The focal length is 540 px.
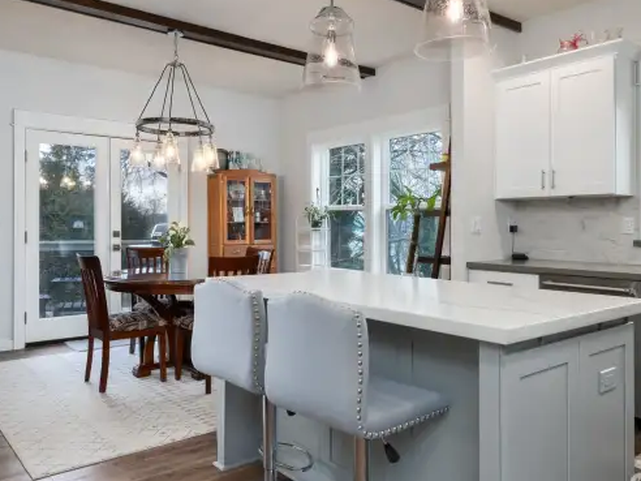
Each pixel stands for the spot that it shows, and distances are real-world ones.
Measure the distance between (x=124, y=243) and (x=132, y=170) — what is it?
740 millimetres

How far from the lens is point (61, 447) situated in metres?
2.62

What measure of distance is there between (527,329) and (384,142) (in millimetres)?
4123

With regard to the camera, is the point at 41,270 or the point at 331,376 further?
the point at 41,270

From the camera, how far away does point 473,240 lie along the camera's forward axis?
3.88 meters

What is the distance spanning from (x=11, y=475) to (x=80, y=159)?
3418mm

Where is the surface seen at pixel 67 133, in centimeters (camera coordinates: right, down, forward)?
(-237, -100, 499)

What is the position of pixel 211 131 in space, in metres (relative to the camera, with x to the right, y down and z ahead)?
(-0.77, -0.78, 3.80)

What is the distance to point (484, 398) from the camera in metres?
1.40

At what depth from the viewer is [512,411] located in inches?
54.9

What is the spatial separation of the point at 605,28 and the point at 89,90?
4388mm

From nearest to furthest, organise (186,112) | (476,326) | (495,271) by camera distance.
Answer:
(476,326) → (495,271) → (186,112)

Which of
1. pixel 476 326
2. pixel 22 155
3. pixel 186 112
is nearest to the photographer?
pixel 476 326

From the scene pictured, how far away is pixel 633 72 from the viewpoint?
3.46 m

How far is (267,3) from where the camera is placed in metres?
3.67

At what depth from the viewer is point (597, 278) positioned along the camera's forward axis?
304cm

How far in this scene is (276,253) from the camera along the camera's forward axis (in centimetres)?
646

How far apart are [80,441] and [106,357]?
842mm

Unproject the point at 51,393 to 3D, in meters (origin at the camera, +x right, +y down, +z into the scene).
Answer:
(-1.72, 0.97, 3.45)

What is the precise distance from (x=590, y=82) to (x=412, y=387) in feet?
8.51

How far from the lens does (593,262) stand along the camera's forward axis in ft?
12.0

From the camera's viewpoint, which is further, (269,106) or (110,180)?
(269,106)
